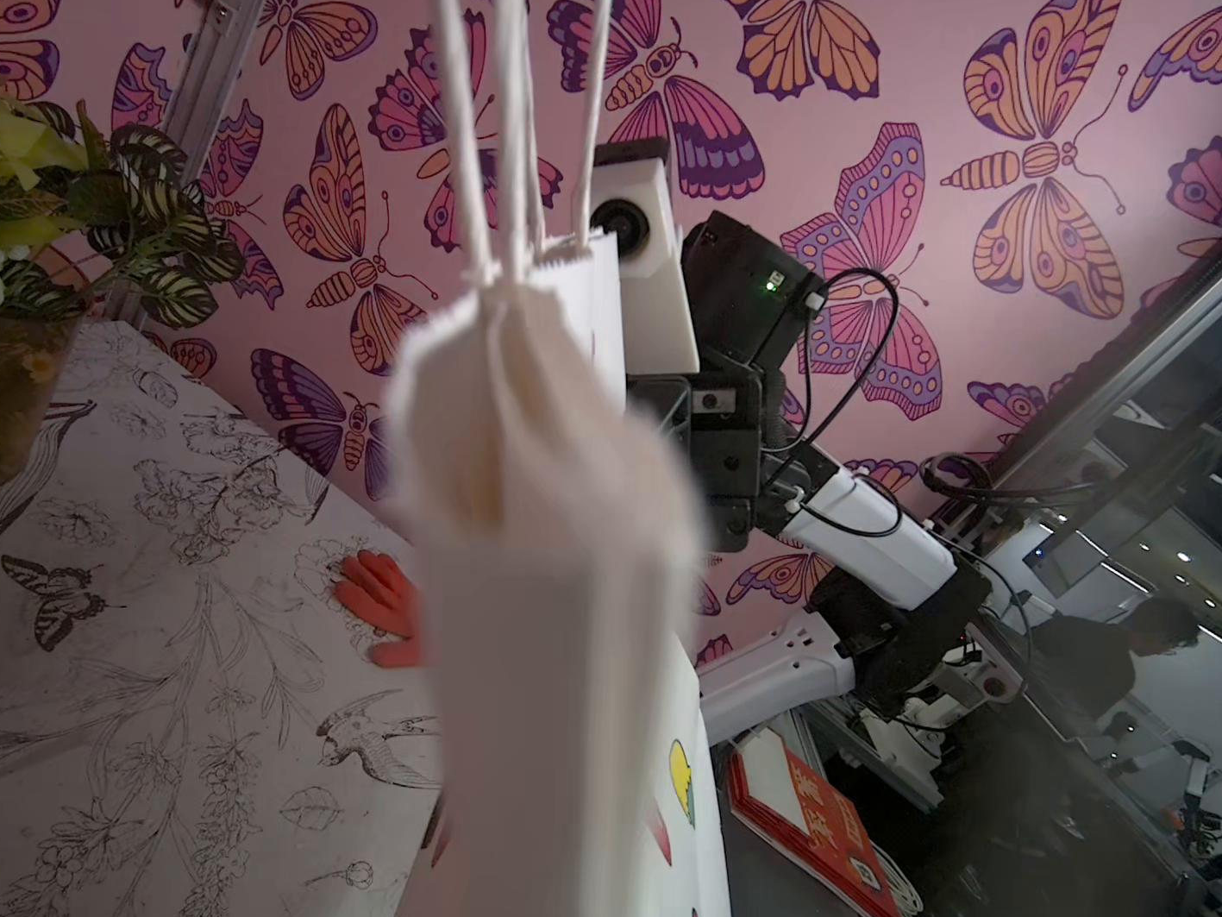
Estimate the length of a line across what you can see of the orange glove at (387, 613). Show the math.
True size ≈ 13.7 cm
Edges: (354, 556), (416, 664)
Apparent size = √((416 - 354)² + (664 - 556)²) = 125 px
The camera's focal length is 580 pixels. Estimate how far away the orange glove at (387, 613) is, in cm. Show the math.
Depth = focal length · true size / apparent size = 580 · 13.7 / 125 = 63.6 cm
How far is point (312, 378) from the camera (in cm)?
78.4
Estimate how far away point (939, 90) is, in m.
0.580
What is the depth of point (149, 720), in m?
0.429
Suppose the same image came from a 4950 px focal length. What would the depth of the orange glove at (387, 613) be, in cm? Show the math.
Depth = focal length · true size / apparent size = 4950 · 13.7 / 125 = 542.5 cm
